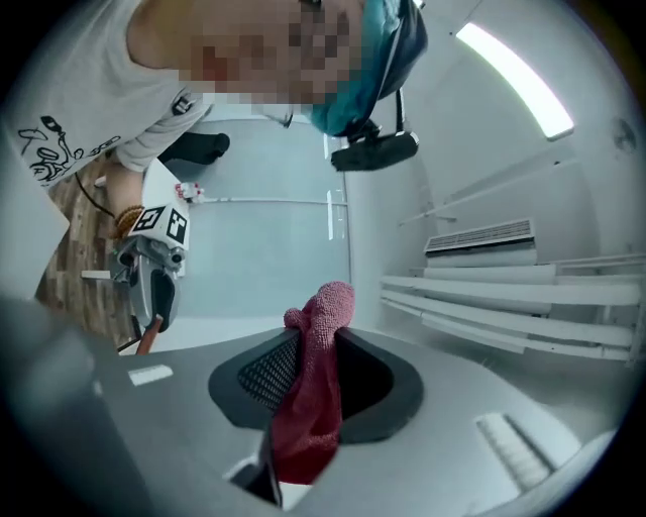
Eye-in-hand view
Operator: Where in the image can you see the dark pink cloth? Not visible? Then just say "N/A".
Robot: (x=321, y=374)
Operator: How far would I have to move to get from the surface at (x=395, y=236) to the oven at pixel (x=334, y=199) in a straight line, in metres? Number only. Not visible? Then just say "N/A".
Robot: N/A
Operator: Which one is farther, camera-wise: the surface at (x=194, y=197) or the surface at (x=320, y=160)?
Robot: surface at (x=320, y=160)
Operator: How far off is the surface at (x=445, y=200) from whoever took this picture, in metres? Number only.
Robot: 1.37
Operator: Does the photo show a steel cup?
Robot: no
